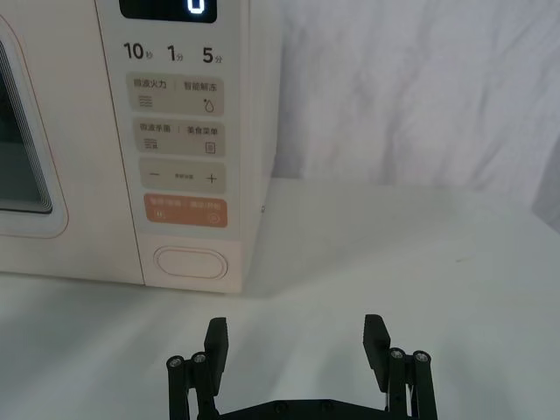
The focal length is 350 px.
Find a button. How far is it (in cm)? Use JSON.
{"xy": [193, 262], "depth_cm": 26.2}
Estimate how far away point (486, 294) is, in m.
0.315
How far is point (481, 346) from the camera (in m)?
0.262
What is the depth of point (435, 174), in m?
0.579
